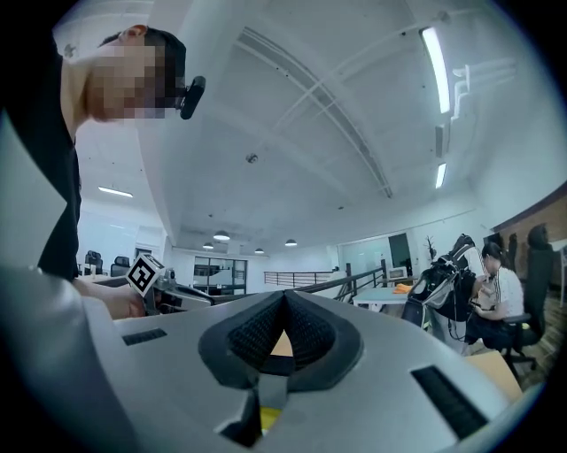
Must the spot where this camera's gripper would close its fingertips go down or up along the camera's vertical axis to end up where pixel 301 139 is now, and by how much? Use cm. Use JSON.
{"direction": "up", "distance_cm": 175.0}

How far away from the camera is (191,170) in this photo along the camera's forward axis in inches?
108.93

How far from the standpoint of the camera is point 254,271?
6170 millimetres

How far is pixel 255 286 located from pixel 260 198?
419.9 centimetres

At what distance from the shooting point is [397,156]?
7.905ft

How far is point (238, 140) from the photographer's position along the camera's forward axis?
2278mm

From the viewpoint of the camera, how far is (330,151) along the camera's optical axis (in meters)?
2.629

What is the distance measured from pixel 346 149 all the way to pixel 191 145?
10.767 feet

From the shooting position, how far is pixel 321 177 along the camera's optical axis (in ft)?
11.309

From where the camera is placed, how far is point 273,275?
608.4 centimetres

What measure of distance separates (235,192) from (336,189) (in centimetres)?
308.7

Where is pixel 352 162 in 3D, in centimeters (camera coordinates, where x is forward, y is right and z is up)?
(288.4, 165.7, 153.7)

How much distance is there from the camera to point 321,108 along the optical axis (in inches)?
66.00

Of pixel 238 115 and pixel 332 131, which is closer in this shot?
pixel 238 115

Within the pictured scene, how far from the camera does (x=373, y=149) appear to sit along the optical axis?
2.367 metres

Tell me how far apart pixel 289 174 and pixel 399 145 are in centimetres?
269.5

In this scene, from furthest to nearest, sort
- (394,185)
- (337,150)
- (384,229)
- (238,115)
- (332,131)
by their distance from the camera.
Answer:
(384,229), (394,185), (337,150), (332,131), (238,115)

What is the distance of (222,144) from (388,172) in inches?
163.32

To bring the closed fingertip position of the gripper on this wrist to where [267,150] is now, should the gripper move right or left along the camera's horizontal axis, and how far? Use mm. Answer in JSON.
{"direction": "left", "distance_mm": 352}

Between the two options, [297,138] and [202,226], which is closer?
[297,138]

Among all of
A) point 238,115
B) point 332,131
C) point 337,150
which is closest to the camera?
point 238,115

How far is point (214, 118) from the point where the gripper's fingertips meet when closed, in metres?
2.804

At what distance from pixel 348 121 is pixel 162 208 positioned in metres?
3.610

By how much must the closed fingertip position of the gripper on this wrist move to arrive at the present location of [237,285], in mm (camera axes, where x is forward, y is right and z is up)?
(5954, -2269, -2911)

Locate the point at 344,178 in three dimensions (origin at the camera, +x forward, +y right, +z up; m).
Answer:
(3.470, 1.689, 1.325)

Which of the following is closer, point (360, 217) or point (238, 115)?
point (238, 115)

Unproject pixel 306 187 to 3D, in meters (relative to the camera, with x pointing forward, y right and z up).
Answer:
(3.799, 0.640, 1.116)
